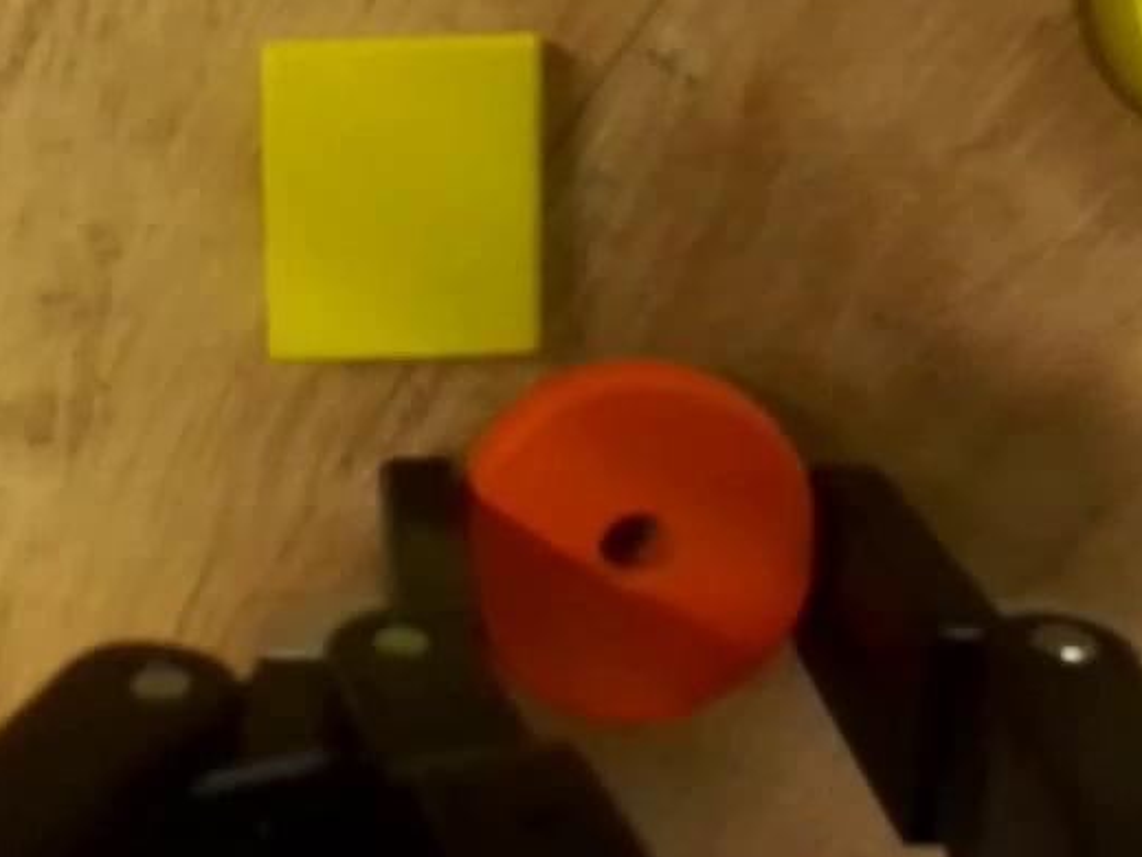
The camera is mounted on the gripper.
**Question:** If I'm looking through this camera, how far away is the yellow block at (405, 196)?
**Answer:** About 16 centimetres

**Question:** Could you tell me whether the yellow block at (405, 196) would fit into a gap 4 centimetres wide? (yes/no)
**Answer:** Yes

